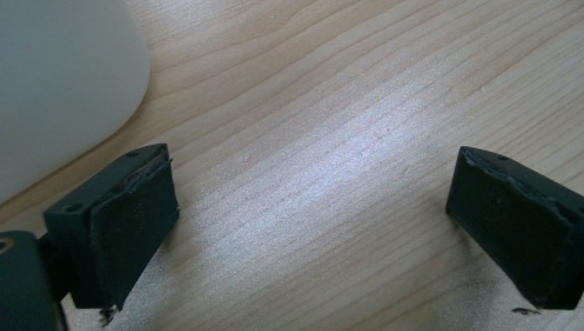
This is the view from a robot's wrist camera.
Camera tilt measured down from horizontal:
69°
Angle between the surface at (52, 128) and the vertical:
0°
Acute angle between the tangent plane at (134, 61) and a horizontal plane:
86°
